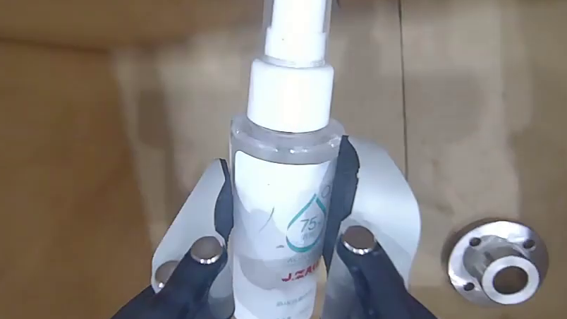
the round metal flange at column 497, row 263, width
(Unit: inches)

roughly 2.3 in

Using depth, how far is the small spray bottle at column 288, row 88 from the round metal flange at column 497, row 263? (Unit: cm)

Roughly 15.8 cm.

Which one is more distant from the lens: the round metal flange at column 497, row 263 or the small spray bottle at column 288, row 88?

The round metal flange, by depth.

